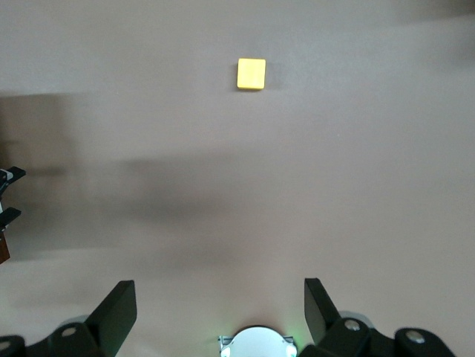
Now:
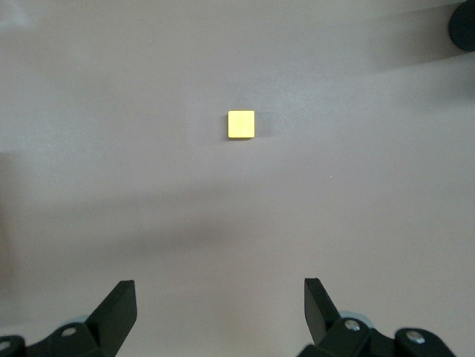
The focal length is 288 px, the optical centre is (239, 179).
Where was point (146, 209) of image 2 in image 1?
[151, 157]
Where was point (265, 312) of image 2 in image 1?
[262, 263]
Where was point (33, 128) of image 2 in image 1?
[37, 66]
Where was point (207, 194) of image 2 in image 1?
[212, 145]
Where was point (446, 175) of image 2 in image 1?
[455, 140]
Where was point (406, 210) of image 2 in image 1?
[410, 173]
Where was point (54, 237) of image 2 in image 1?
[60, 180]
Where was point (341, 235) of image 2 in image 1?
[343, 194]
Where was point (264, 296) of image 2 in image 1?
[263, 248]
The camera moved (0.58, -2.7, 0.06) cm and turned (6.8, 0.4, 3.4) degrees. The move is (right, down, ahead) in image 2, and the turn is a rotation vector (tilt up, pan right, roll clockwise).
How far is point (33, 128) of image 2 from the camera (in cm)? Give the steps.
In image 1: (37, 66)
Lens distortion: small
Corrected for the turn = (37, 66) rotated by (-6.8, -0.4, -3.4) degrees = (36, 115)
Parallax in y = 115 - 128 = -13 px
Pixels from centre = 115 - 179 = -64 px
Depth = (focal length * move down - pixels from centre * move ahead) / parallax = (288 * (-2.7) - (-64) * 0.06) / (-13) = (-777.6 - (-3.84)) / (-13) = -773.76 / (-13) = 59.5 cm
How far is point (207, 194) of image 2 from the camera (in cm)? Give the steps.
In image 1: (212, 145)
Lens distortion: small
Corrected for the turn = (212, 145) rotated by (-6.8, -0.4, -3.4) degrees = (209, 181)
Parallax in y = 181 - 194 = -13 px
Pixels from centre = 181 - 179 = 2 px
Depth = (focal length * move down - pixels from centre * move ahead) / parallax = (288 * (-2.7) - 2 * 0.06) / (-13) = (-777.6 - 0.12) / (-13) = -777.72 / (-13) = 59.8 cm
